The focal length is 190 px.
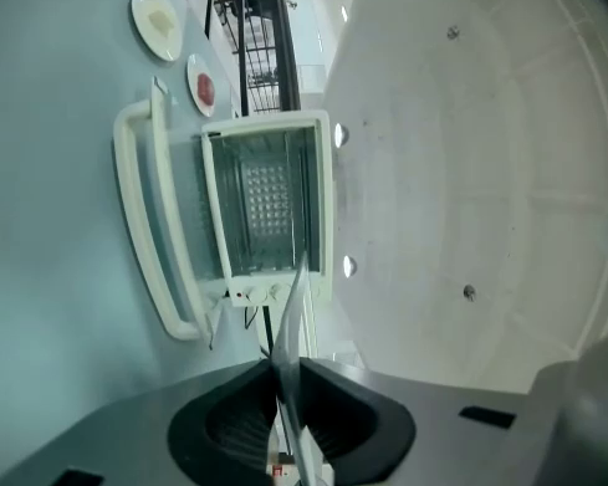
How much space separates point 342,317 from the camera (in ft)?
13.731

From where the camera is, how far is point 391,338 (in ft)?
10.520

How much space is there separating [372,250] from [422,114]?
315.9 cm

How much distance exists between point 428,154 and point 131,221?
3927 millimetres

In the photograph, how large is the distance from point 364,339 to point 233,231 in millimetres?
3736

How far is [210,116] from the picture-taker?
39.5cm

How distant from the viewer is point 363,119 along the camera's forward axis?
13.414 ft

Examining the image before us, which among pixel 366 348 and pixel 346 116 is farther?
pixel 346 116

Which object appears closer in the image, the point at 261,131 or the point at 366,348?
the point at 261,131

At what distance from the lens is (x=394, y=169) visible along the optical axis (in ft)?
12.207

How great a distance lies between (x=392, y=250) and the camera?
4095mm

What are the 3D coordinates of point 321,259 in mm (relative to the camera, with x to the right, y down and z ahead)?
(39, 35, 415)

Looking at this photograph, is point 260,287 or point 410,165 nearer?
point 260,287

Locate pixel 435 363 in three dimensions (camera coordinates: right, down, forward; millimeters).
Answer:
(2275, 1926, 2463)

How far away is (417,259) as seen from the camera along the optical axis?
3.443m

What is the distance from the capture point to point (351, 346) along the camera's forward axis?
139.25 inches

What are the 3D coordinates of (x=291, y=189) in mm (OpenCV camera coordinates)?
(-25, -115, 400)

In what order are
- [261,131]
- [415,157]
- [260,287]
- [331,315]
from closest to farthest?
1. [261,131]
2. [260,287]
3. [415,157]
4. [331,315]

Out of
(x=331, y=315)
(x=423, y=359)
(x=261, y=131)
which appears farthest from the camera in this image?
(x=331, y=315)

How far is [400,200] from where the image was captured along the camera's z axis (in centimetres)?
371.7

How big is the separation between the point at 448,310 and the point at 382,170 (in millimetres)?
3102

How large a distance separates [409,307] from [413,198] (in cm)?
219.9

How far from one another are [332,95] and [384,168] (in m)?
2.871
